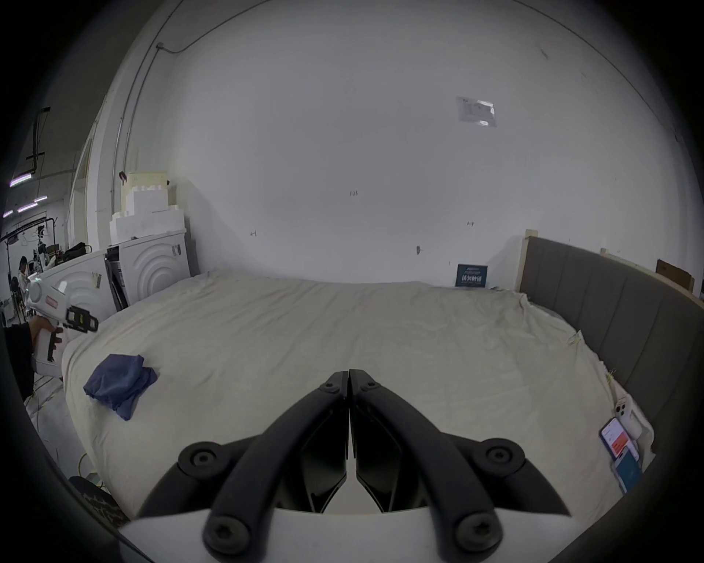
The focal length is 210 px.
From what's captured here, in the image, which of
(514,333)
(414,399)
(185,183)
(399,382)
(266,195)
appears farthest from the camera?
(185,183)

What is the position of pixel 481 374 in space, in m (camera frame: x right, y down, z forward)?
(0.331, 0.237, 0.436)

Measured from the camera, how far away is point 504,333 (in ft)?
1.904

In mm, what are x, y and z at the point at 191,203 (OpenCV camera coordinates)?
(-1292, -633, 1266)

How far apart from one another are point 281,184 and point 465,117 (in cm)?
112.8

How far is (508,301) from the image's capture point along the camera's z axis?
31.23 inches

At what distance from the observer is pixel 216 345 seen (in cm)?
54.0

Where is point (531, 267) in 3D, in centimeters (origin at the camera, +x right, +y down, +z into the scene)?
(81.0, -6.5, 71.1)

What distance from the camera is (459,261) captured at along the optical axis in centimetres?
105.4

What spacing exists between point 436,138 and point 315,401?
1222 mm

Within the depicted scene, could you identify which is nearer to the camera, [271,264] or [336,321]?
[336,321]

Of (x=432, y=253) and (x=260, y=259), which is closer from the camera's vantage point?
(x=432, y=253)

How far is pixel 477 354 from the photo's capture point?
0.509 m

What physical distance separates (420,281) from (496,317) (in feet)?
1.663

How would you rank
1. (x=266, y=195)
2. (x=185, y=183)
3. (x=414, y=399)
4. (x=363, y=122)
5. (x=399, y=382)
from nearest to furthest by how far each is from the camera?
(x=414, y=399) < (x=399, y=382) < (x=363, y=122) < (x=266, y=195) < (x=185, y=183)

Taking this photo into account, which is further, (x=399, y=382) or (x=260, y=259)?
(x=260, y=259)

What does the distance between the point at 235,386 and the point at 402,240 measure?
99.2 cm

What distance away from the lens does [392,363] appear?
0.511m

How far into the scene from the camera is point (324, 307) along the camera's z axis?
83.7 centimetres

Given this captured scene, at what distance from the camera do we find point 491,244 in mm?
986

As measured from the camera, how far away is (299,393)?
41.1cm

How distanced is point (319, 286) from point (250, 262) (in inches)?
23.55

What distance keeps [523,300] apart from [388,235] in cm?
76.2
